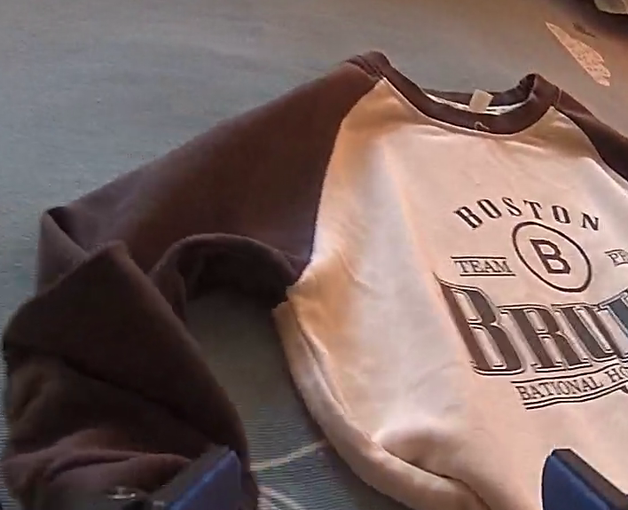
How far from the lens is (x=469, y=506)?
0.248 m

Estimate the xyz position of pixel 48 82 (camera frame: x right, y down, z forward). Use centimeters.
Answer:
(-17.0, -11.0, 38.6)

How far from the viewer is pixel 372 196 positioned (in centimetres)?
39.6

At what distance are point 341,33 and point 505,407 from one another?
36.8cm

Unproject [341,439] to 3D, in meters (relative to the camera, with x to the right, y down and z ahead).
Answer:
(0.010, 0.075, 0.263)

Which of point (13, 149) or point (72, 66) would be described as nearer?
point (13, 149)

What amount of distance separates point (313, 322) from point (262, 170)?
9.9cm

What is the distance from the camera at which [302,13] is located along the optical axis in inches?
21.95

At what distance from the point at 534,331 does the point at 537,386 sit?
42mm

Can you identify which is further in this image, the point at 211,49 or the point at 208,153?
the point at 211,49

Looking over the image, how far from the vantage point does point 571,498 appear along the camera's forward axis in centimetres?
11.2

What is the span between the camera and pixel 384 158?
16.94 inches

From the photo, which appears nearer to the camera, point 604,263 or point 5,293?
point 5,293

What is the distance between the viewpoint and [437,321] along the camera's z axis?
1.040ft

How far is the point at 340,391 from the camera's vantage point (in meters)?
0.277

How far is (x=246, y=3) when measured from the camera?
538 millimetres

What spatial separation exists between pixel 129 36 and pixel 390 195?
0.735 feet

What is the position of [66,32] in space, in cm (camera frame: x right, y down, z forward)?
(-17.9, -15.9, 43.1)

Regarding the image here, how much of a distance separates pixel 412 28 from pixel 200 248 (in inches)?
16.58

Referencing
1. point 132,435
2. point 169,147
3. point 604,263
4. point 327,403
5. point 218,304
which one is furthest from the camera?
point 604,263

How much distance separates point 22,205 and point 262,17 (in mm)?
293

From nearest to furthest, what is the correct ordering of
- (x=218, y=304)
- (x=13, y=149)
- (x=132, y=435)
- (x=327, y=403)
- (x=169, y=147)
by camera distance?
1. (x=132, y=435)
2. (x=327, y=403)
3. (x=218, y=304)
4. (x=13, y=149)
5. (x=169, y=147)

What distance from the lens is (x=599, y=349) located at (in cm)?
36.2
